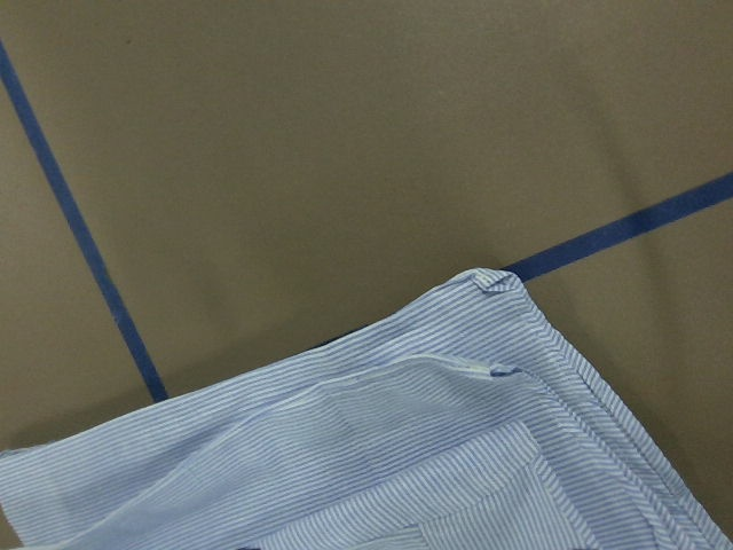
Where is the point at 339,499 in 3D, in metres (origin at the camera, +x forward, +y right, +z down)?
(0.259, -0.014, 0.111)

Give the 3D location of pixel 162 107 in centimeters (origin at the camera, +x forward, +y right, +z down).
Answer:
(26.6, -10.3, -8.3)

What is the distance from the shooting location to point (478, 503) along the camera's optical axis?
0.242 m

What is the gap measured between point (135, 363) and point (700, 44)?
303 mm

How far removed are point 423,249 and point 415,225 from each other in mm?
12

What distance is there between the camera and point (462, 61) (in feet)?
0.764

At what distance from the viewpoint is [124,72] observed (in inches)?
10.55

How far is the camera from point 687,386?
0.228 meters

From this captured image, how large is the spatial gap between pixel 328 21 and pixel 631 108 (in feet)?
0.455

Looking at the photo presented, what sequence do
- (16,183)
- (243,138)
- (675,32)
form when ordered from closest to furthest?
1. (675,32)
2. (243,138)
3. (16,183)

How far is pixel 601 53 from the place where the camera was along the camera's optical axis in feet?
0.720

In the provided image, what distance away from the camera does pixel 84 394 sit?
294mm

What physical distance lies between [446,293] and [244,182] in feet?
0.368

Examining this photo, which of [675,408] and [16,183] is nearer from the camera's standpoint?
[675,408]

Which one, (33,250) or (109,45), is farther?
(33,250)

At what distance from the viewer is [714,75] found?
0.212 meters

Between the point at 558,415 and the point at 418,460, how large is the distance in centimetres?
6.7

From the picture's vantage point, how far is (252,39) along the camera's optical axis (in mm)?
253

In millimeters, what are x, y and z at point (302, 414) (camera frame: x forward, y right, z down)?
(254, -31, 68)

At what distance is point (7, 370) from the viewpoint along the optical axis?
30.3cm

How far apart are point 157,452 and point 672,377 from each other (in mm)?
254

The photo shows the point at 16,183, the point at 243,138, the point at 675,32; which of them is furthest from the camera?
the point at 16,183

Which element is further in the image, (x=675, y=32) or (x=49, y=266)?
(x=49, y=266)
